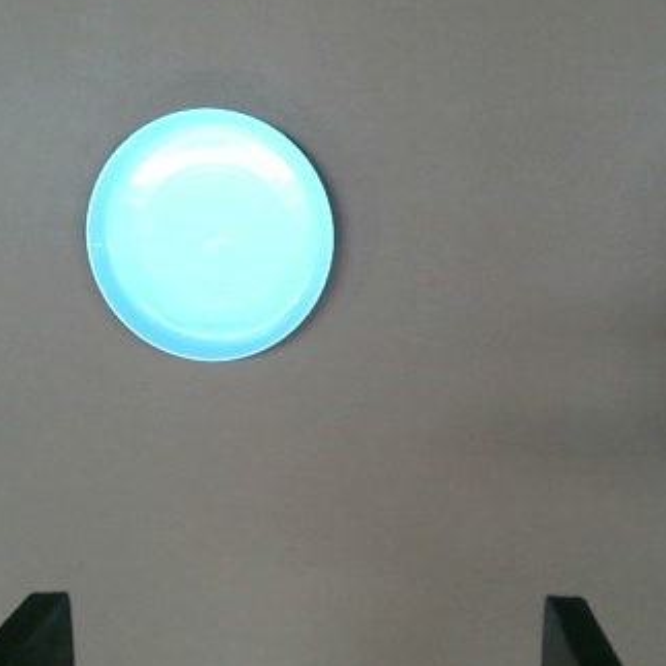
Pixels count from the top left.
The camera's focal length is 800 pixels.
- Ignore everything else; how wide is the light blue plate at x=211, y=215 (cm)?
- 18.3 cm.
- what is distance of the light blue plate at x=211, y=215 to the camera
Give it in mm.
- 596 mm.
